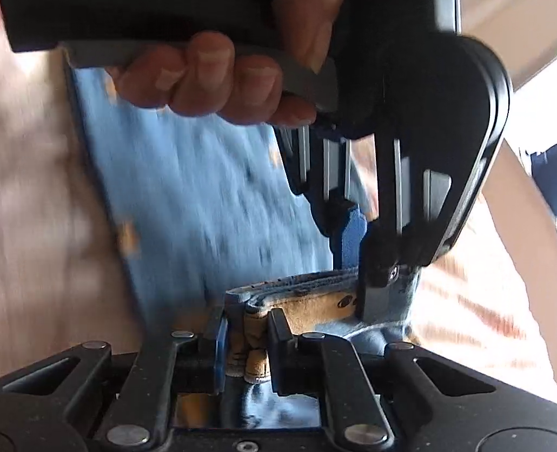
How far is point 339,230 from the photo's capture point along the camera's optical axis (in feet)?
0.66

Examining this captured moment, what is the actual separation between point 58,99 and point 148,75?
115mm

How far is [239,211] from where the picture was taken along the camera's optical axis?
230mm

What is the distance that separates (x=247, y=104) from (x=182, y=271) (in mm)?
92

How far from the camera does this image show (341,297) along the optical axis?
0.547 feet

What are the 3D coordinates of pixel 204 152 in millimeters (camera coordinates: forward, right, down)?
(235, -43, -44)

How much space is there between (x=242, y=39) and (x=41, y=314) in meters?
0.12

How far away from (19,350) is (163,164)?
4.69 inches

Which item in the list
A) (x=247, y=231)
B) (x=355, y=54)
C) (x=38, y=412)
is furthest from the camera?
(x=247, y=231)

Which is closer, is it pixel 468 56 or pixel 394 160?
pixel 468 56

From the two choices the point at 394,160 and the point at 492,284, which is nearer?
the point at 394,160

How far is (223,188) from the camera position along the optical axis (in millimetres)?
229

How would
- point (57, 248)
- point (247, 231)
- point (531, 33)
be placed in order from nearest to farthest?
point (57, 248)
point (247, 231)
point (531, 33)

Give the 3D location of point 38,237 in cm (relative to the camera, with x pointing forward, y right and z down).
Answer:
(14.9, -10.0, 0.5)

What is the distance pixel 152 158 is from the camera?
20.2cm

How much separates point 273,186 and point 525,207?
1.55 metres

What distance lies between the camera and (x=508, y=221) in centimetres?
147.5

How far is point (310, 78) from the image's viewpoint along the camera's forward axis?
0.13 metres

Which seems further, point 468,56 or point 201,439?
point 468,56

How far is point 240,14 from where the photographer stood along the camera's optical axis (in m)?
0.11

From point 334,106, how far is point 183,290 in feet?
0.34

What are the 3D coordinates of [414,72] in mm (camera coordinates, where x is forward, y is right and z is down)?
(114, 43, -47)

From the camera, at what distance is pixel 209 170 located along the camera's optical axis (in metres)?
0.23
